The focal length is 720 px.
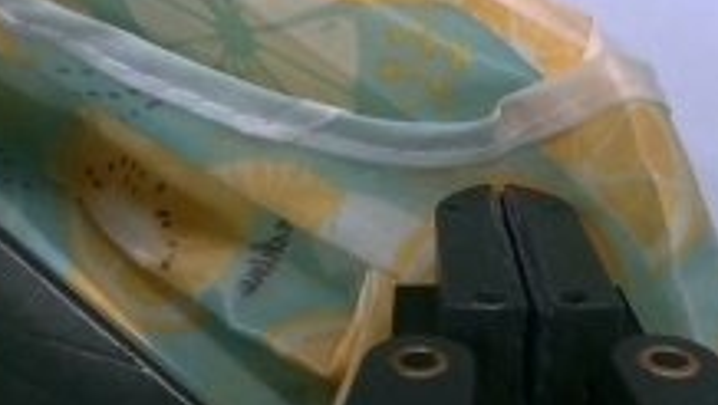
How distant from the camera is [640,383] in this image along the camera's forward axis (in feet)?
0.213

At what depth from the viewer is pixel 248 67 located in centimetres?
13.2

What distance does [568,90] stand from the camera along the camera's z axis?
9.6 centimetres

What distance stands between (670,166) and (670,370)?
0.109 ft

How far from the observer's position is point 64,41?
5.11 inches

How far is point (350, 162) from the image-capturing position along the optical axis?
121mm

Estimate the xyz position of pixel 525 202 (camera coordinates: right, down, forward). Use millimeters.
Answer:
(23, 0, 98)

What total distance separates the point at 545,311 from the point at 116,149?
0.084m

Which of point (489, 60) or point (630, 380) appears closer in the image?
point (630, 380)

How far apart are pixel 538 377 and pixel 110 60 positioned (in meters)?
0.093

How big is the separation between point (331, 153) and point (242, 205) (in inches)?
0.67

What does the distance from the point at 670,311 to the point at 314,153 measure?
6.2 cm

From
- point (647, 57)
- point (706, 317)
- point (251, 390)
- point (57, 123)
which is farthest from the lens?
point (647, 57)

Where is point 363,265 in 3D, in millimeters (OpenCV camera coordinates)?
(1, 10, 112)

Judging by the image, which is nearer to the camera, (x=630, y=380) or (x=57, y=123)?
(x=630, y=380)

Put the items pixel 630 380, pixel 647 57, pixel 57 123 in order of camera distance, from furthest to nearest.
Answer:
pixel 647 57, pixel 57 123, pixel 630 380

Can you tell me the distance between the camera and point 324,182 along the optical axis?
120 millimetres

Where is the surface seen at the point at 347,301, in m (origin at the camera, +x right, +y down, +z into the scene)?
(-0.001, 0.015, 0.113)

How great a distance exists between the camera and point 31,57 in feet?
0.429

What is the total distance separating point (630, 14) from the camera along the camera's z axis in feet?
0.543

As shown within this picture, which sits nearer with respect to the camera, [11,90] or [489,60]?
[489,60]

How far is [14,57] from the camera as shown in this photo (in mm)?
132

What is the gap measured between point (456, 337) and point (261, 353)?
0.143 ft
